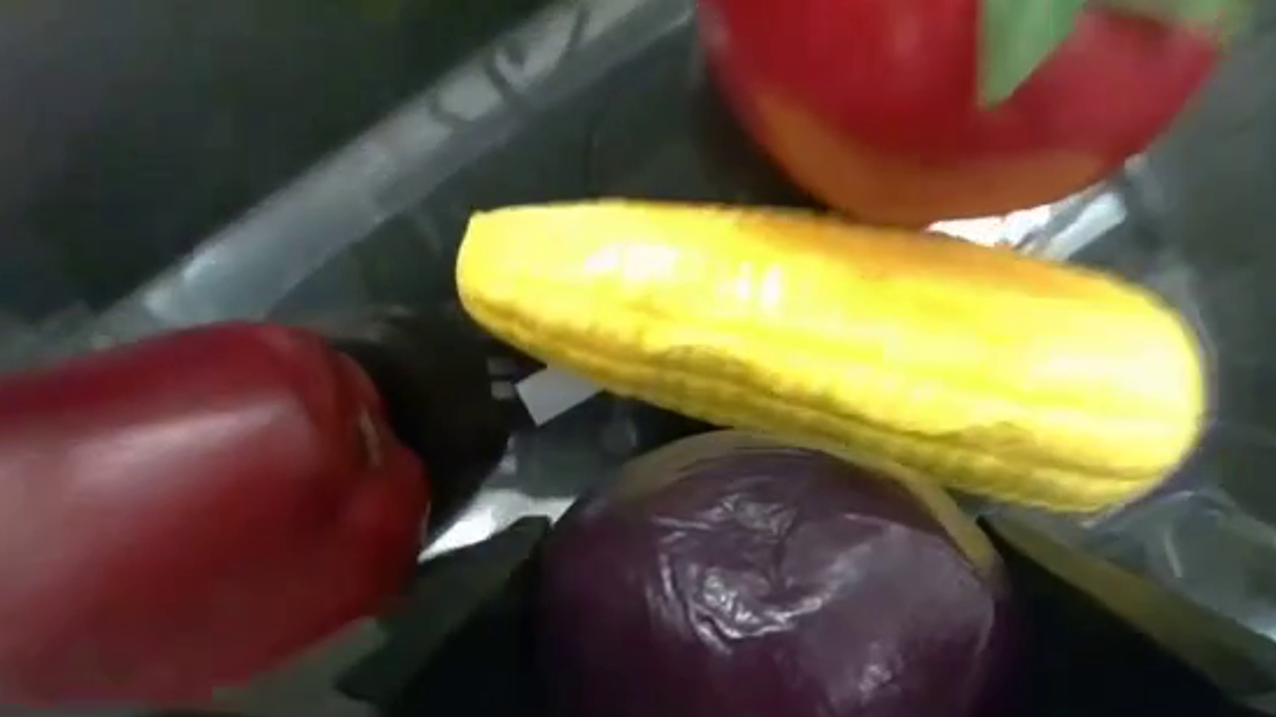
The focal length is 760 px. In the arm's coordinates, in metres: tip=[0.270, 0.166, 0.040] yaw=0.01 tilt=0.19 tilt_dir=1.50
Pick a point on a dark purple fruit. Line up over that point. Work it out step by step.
Dark purple fruit: pixel (767, 629)
Going straight down, the gripper lands at: (770, 556)
Error right in the picture ~ -0.004 m
Error up in the picture ~ 0.004 m
Picture right, in the arm's axes = (cos(yaw), sin(yaw)) = (cos(0.01), sin(0.01)) = (1.000, 0.010)
Picture up, in the arm's axes = (-sin(yaw), cos(yaw)) = (-0.010, 1.000)
Move = error right * picture right + error up * picture up = -0.004 * (1.000, 0.010) + 0.004 * (-0.010, 1.000) = (-0.004, 0.004) m
Goal = tip + move = (0.270, 0.166) + (-0.004, 0.004) = (0.266, 0.170) m
Distance to move = sqrt((-0.004)**2 + 0.004**2) = 0.006 m
Already lined up (within 0.02 m)? 0.006 < 0.02, so yes
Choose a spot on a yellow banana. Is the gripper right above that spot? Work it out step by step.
Yellow banana: pixel (848, 350)
Going straight down, the gripper lands at: (770, 556)
Error right in the picture ~ 0.011 m
Error up in the picture ~ 0.029 m
Picture right, in the arm's axes = (cos(yaw), sin(yaw)) = (cos(0.01), sin(0.01)) = (1.000, 0.010)
Picture up, in the arm's axes = (-sin(yaw), cos(yaw)) = (-0.010, 1.000)
Move = error right * picture right + error up * picture up = 0.011 * (1.000, 0.010) + 0.029 * (-0.010, 1.000) = (0.011, 0.029) m
Goal = tip + move = (0.270, 0.166) + (0.011, 0.029) = (0.281, 0.195) m
Distance to move = sqrt(0.011**2 + 0.029**2) = 0.031 m
Lined up (within 0.02 m)? 0.031 >= 0.02, so no
